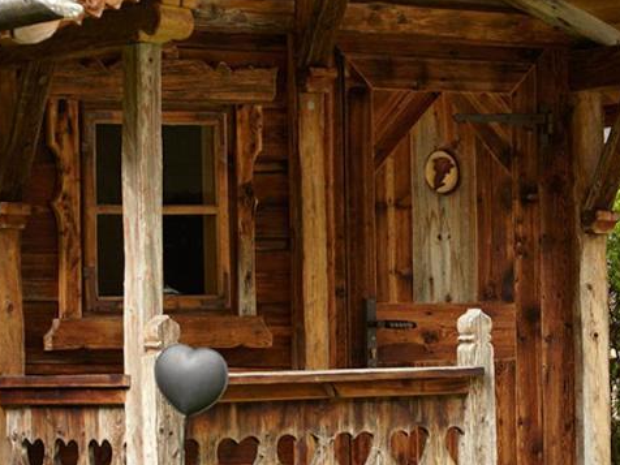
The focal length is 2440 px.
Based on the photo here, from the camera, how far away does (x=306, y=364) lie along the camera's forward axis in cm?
1170

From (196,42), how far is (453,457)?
2307 mm

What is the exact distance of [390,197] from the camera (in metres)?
12.3

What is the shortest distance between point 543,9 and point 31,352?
3.23 m

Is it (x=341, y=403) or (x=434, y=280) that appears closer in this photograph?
(x=341, y=403)

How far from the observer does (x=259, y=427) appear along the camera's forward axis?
10248 mm

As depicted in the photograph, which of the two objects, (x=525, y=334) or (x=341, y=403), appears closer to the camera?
(x=341, y=403)

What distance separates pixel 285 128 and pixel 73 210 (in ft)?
3.85

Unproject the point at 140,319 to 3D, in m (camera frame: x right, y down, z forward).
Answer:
(-0.69, 0.36, 10.04)

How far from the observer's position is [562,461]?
12731 mm

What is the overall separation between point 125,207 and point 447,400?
175 cm

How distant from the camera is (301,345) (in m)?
11.7

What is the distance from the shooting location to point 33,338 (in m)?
11.3

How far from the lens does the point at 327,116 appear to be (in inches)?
468

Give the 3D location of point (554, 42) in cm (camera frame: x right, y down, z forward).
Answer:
(127, -99, 1271)

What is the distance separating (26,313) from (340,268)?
1.61m

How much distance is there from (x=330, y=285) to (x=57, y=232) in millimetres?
1405

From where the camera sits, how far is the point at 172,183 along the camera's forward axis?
38.0 ft

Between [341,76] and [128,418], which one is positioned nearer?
[128,418]

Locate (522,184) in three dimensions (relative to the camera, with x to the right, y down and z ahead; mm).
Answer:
(1103, -250, 12629)

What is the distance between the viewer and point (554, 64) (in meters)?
12.7
